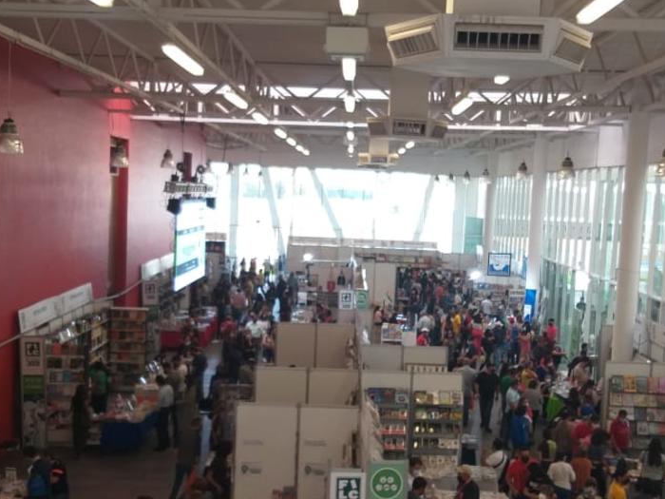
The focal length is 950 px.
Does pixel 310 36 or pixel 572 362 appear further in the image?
pixel 572 362

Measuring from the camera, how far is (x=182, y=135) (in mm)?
26510

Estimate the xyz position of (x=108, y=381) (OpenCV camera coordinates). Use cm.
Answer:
(-358, 213, 1543)

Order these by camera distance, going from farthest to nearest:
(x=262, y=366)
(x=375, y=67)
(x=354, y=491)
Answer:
(x=375, y=67) → (x=262, y=366) → (x=354, y=491)

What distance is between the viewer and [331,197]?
1631 inches

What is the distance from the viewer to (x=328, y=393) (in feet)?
40.3

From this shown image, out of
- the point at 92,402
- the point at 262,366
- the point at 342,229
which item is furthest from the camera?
the point at 342,229

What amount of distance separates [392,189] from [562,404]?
28062 millimetres

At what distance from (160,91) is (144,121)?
184 inches

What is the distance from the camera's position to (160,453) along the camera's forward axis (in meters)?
14.5

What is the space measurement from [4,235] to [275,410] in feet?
19.5

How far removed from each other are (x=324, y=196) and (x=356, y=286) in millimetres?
18255

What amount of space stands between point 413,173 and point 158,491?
2763cm

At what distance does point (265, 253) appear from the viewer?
4104 cm

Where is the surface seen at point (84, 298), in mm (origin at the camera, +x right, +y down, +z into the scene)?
(-4731, 956, 18481)

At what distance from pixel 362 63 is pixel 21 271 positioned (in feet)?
22.6

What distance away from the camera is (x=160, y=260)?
85.0 ft

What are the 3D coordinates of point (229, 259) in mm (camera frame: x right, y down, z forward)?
(-3825, 370, 35779)

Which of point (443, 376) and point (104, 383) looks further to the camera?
point (104, 383)

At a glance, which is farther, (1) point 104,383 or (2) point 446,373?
(1) point 104,383

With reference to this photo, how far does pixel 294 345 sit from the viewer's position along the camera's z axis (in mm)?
15393

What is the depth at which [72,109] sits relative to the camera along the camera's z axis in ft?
57.6

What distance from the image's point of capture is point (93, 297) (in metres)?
19.4
